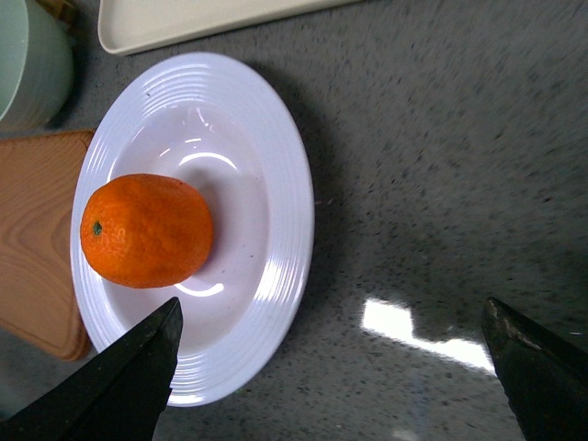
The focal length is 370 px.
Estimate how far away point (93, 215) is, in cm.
20.2
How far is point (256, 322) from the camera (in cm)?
19.2
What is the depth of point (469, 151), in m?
0.170
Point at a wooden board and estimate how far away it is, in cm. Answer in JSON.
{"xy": [41, 165], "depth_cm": 37.1}
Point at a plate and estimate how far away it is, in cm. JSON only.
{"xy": [200, 121], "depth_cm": 24.7}
